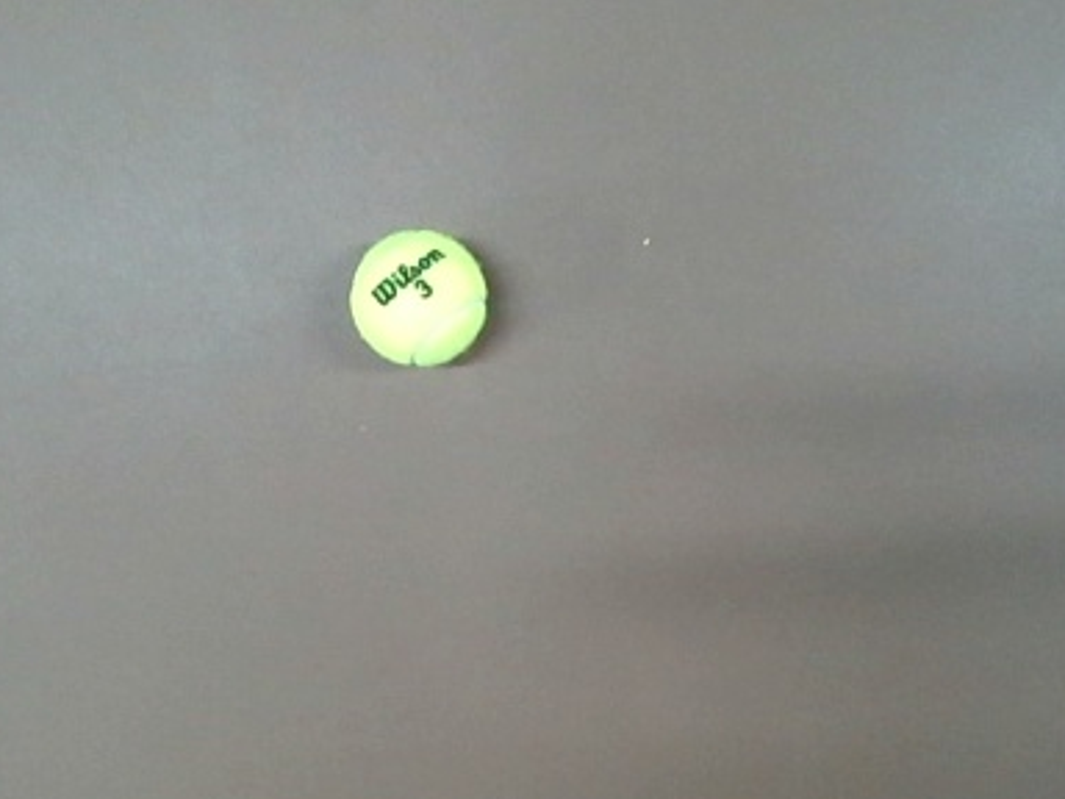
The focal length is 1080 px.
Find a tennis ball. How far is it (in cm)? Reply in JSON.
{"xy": [420, 289], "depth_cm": 52.1}
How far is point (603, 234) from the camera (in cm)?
57.4
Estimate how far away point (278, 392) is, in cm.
59.4
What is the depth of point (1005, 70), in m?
0.55
